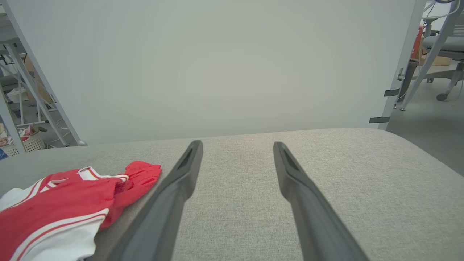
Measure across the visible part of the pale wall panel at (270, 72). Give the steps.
True size ≈ 116.1 cm
Endpoints: (43, 72), (394, 72)
Size in the image = 394 - 43 = 351 px
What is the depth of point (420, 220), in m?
0.197
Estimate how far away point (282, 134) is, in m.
0.420
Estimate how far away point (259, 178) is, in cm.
28.2
